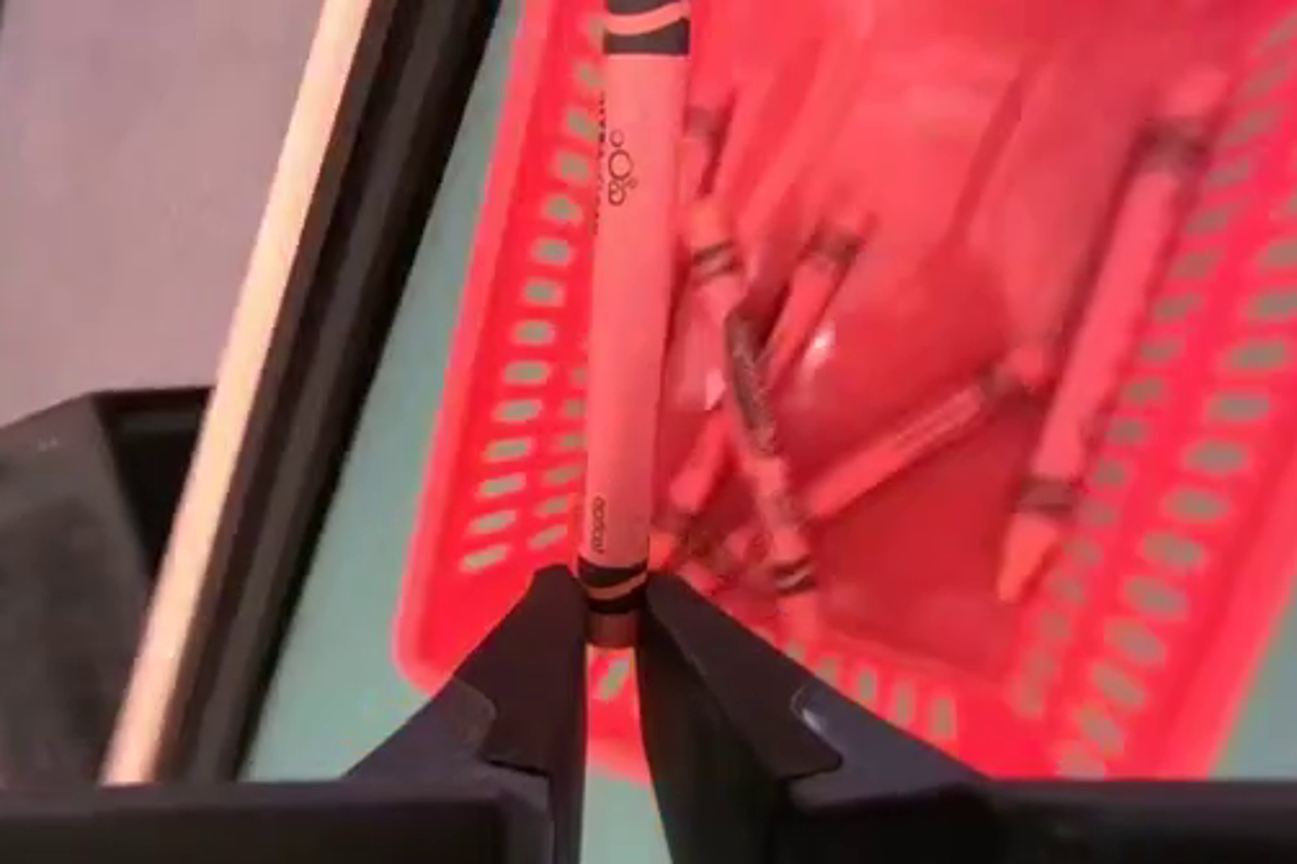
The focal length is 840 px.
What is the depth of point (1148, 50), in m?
0.148
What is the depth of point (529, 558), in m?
0.180
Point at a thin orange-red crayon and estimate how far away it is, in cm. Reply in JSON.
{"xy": [1177, 140], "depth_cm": 14.4}
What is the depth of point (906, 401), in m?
0.167
